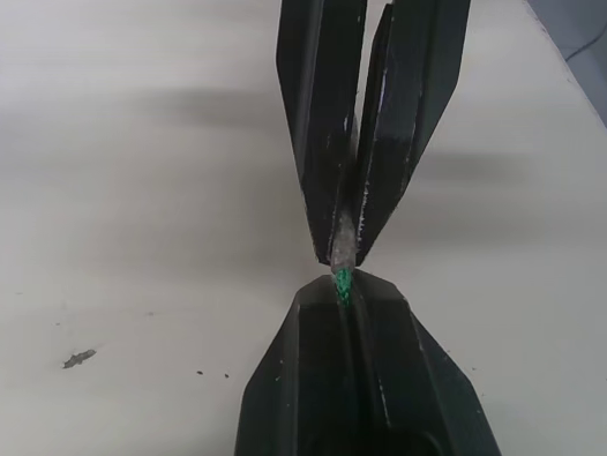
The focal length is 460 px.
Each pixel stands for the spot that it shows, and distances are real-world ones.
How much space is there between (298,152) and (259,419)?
48 millimetres

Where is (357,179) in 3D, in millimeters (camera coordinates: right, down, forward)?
(10, -9, 89)

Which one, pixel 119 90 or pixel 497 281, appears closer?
pixel 497 281

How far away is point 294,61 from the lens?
8.7cm

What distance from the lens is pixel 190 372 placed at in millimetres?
102

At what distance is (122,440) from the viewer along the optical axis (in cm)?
9.3

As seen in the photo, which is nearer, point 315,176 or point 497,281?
point 315,176

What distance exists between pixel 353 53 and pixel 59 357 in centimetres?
9.2

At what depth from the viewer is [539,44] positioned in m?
0.19

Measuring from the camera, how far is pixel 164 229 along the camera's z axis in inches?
4.94

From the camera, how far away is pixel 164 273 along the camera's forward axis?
11.7cm

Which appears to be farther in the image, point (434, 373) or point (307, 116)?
point (307, 116)

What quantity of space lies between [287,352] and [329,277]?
0.082 feet

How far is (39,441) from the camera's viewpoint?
0.09 m

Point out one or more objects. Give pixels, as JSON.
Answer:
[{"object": "green lace", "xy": [341, 285]}]

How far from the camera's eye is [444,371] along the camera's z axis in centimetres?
6.6

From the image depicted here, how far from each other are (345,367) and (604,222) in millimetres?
108

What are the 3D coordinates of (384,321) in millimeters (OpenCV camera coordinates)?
(13, 15, 73)
